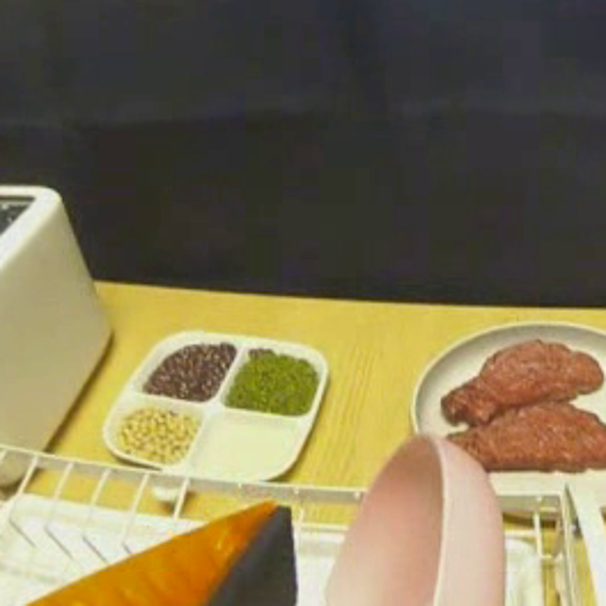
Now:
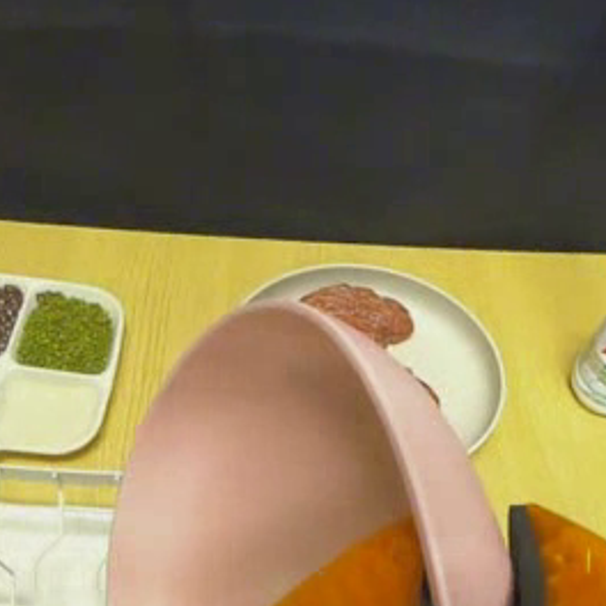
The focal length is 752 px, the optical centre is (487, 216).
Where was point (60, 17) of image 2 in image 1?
[266, 102]
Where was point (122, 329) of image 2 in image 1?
[326, 380]
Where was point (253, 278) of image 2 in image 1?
[451, 336]
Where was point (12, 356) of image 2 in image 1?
[221, 401]
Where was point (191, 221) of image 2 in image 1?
[403, 288]
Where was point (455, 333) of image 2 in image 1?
out of view
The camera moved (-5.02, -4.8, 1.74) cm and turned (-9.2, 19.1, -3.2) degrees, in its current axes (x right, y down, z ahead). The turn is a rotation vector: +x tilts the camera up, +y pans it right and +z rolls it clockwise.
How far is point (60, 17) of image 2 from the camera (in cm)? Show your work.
Match in image 1: (266, 102)
Lens distortion: too large to triangulate
Depth by eye ≈ 49.6 cm
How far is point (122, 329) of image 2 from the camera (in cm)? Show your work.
Match in image 1: (326, 380)
Lens distortion: too large to triangulate
Depth by eye ≈ 49.4 cm
